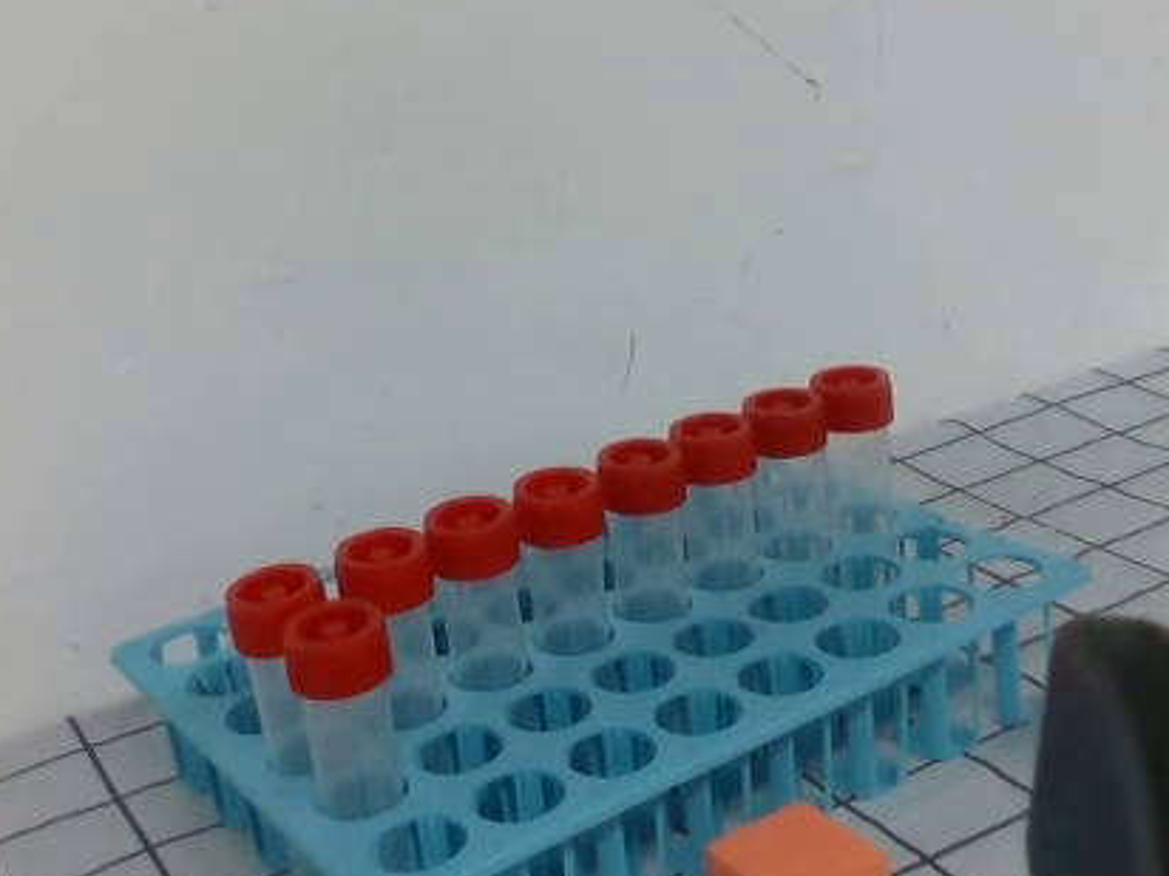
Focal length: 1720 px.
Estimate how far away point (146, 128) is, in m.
0.66
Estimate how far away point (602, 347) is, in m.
0.79
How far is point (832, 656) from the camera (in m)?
0.57
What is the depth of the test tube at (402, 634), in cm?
53.5
